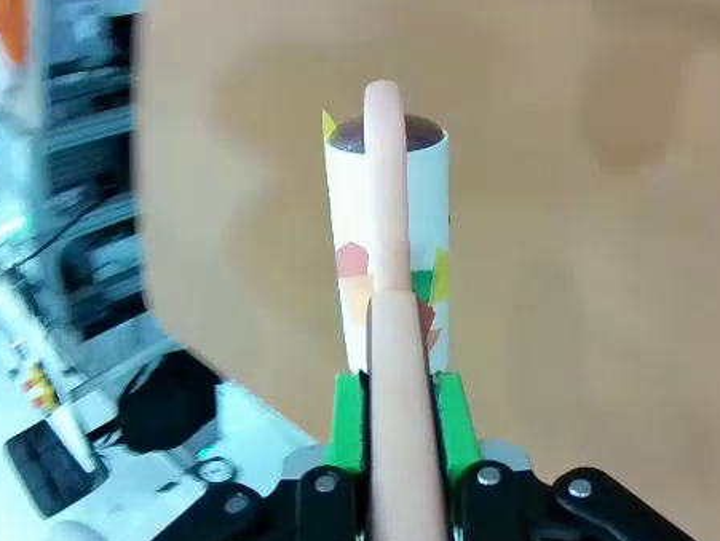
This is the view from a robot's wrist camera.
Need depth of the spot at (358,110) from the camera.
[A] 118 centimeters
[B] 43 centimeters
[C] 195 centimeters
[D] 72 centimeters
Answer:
B
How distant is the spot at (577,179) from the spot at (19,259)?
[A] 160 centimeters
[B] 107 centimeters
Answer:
A
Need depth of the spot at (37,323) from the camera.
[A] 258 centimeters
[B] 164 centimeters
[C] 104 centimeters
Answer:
B
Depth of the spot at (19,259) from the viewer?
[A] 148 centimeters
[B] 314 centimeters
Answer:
A
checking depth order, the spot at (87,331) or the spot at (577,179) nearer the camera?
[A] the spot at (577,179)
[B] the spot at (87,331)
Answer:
A
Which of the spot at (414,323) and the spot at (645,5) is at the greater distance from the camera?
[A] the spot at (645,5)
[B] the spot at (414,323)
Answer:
A
